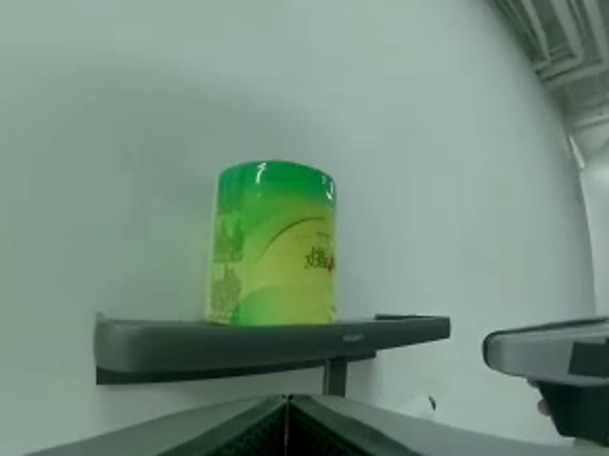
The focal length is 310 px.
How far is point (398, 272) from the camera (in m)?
0.386
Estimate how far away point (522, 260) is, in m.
0.712
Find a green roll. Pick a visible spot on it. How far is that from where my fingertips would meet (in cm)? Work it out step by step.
Where the fingertips would meet: at (306, 386), depth ≈ 11.0 cm
Green roll: at (271, 275), depth ≈ 18.2 cm
Ahead = object depth - fingertip depth = 18.2 - 11.0 = 7.2 cm
Right of the fingertips ≈ -1.6 cm
Down from the fingertips ≈ -3.4 cm
Straight-line distance = √(ahead² + right² + down²) = √(7.2² + (-1.6)² + (-3.4)²) = 8.1 cm
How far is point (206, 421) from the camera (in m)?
0.087
